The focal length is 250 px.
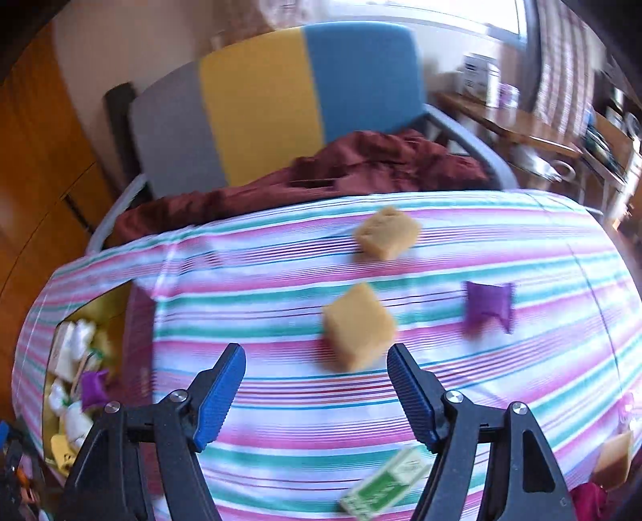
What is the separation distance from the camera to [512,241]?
27.4 cm

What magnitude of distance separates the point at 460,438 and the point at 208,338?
0.268 meters

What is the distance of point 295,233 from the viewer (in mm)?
340

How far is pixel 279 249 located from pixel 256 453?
24.9 centimetres

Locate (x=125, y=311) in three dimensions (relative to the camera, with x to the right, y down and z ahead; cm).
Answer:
(-30.2, 5.0, 30.3)

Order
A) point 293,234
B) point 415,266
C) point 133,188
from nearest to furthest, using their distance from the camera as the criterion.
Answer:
point 415,266 → point 293,234 → point 133,188

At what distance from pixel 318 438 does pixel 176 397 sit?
0.528 feet

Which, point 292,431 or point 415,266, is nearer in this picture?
point 292,431

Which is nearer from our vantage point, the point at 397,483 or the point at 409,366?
the point at 409,366

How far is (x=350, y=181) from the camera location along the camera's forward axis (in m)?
0.416

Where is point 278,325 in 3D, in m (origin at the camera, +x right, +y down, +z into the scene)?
(-0.041, 0.049, 0.260)

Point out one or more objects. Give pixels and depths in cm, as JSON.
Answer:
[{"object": "tan sponge", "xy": [358, 327], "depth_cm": 21.0}]

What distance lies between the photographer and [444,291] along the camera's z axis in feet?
0.827

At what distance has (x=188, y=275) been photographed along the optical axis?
0.326 metres

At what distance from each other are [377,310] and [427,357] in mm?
71

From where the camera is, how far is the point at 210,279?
314 mm

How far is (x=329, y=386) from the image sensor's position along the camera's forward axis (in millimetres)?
214

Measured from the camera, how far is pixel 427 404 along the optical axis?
69mm
